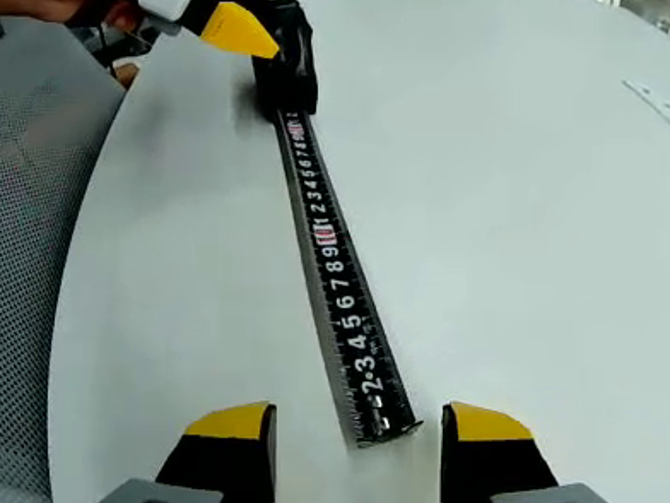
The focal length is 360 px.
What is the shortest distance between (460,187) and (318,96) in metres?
0.145

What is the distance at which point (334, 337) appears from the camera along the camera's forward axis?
0.488 feet

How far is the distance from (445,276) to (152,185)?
20.4 centimetres

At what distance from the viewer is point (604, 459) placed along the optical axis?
0.111 m

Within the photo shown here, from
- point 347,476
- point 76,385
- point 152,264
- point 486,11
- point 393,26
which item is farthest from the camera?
point 486,11

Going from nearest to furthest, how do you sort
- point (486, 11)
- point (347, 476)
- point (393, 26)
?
point (347, 476) < point (393, 26) < point (486, 11)

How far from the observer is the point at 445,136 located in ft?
0.784

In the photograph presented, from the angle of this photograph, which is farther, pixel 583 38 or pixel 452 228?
pixel 583 38

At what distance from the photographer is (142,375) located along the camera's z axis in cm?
15.5

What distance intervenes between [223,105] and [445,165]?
7.73 inches

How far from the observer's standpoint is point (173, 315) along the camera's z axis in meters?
0.173

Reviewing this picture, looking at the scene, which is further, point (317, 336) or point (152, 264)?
point (152, 264)

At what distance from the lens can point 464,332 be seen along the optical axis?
157 mm

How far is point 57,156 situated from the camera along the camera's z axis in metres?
0.245

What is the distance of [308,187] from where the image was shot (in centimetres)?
20.5

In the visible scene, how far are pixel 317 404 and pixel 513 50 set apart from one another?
40.5 cm

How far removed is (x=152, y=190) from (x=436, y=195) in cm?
19.1

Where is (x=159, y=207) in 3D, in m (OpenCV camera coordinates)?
(-0.117, -0.027, 0.220)

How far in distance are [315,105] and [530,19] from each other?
417 millimetres

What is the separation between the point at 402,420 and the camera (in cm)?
12.4

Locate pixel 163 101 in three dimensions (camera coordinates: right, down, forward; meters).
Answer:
(-0.174, -0.145, 0.310)

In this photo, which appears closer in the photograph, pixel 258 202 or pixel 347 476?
pixel 347 476

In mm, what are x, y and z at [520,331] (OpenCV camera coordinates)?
(88, 39, 154)
